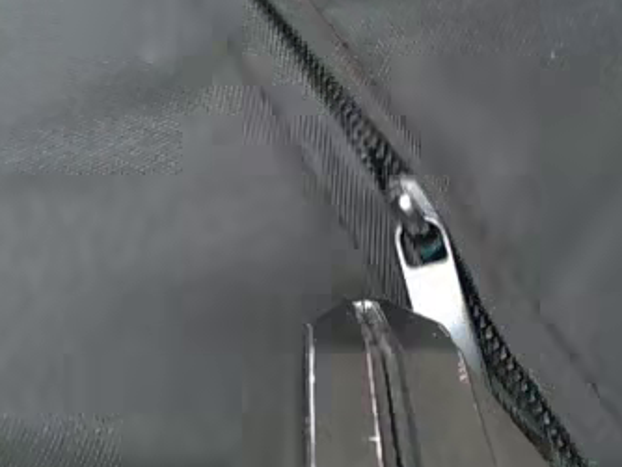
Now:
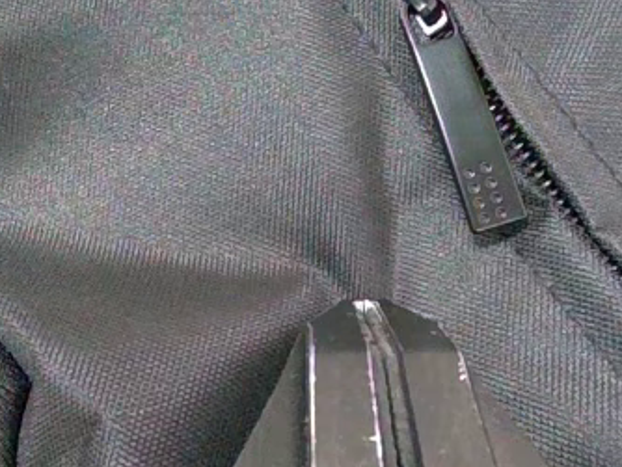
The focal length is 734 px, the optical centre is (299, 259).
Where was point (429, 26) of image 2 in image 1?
[422, 250]
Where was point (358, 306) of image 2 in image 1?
on the gripper
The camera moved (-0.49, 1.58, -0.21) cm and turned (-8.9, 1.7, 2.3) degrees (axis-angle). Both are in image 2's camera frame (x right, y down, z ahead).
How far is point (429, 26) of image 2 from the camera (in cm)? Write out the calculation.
Match in image 1: (422, 250)
Lens distortion: small
With the camera's turn undone = (422, 250) rotated by (8.9, -1.7, -2.3) degrees = (399, 131)
Disparity in y = 131 − 26 = 105 px
Pixels from centre = 131 − 259 = -128 px
Depth = (focal length × move down − pixels from centre × move ahead) / disparity = (734 × 1.58 − (-128) × (-0.21)) / 105 = (1159.72 − 26.88) / 105 = 1132.84 / 105 = 10.8 cm
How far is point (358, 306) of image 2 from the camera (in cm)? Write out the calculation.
Match in image 1: it moves with the camera, so can't triangulate
Depth by eye ≈ 8.2 cm
